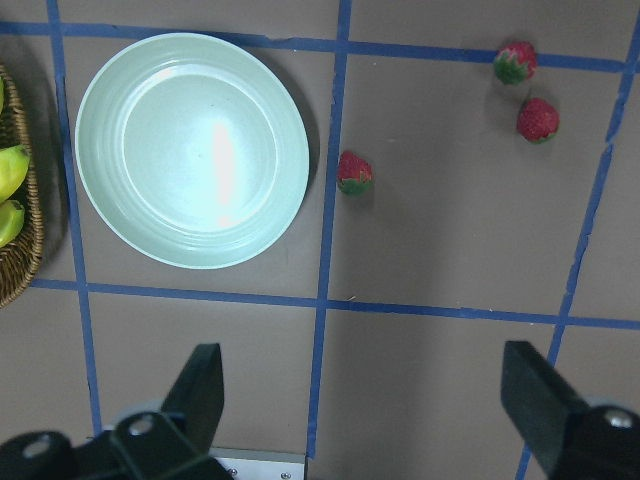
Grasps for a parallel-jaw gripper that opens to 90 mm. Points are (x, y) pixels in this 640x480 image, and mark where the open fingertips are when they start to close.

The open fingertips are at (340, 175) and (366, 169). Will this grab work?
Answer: No

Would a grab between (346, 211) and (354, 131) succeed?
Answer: Yes

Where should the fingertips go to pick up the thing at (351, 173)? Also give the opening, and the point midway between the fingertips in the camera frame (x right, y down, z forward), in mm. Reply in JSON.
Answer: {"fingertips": [[324, 176], [382, 168]], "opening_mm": 51, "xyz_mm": [22, -58, 409]}

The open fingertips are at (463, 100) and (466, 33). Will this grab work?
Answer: No

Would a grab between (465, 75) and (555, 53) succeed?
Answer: Yes

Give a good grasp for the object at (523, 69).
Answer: [[508, 97], [511, 30]]

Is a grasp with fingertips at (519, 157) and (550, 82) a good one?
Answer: Yes

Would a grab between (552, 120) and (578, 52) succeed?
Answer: No

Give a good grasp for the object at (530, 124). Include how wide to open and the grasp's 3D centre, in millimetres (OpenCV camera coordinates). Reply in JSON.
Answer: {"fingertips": [[521, 152], [544, 86]], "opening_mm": 55, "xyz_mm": [172, -99, 391]}

